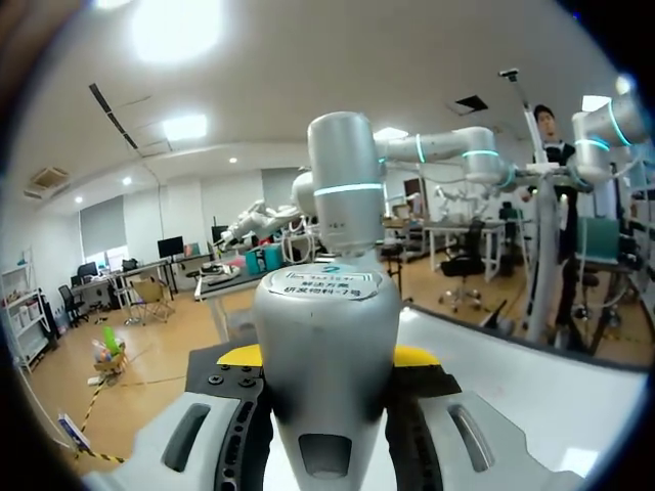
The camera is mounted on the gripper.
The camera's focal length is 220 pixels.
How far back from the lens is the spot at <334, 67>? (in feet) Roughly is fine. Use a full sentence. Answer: The range from the camera to the spot at <334, 67> is 5 ft.
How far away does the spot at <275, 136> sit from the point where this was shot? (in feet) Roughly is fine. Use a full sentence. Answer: Relative to the camera, the spot at <275, 136> sits at a depth of 11 ft.
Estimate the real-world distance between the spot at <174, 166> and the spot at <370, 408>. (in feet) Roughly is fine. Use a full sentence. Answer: distance from the spot at <174, 166> to the spot at <370, 408> is roughly 15 ft
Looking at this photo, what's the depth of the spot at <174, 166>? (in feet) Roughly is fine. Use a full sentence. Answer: The distance between the lens and the spot at <174, 166> is 10 ft.
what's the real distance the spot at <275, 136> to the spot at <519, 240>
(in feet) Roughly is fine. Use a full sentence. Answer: The real-world distance between the spot at <275, 136> and the spot at <519, 240> is approximately 17 ft.
